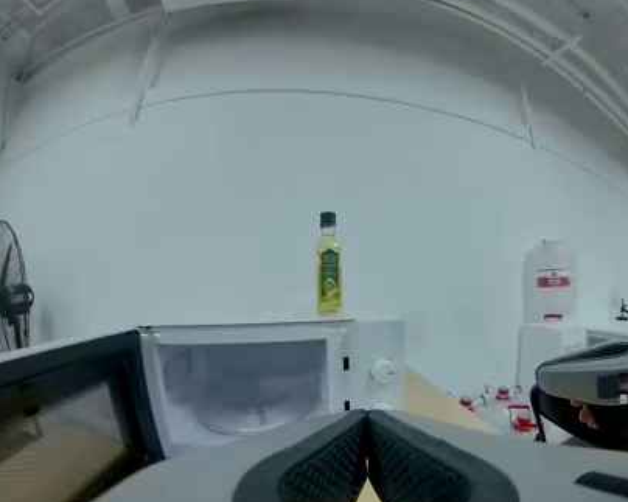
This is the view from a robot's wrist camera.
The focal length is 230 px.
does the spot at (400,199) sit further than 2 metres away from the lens no
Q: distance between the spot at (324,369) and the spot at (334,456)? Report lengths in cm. 32.6 centimetres
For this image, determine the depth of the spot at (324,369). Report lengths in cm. 36.6 centimetres
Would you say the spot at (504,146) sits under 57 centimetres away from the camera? no
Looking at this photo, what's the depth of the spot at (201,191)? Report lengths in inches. 43.3 inches
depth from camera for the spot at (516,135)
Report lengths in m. 1.270 metres
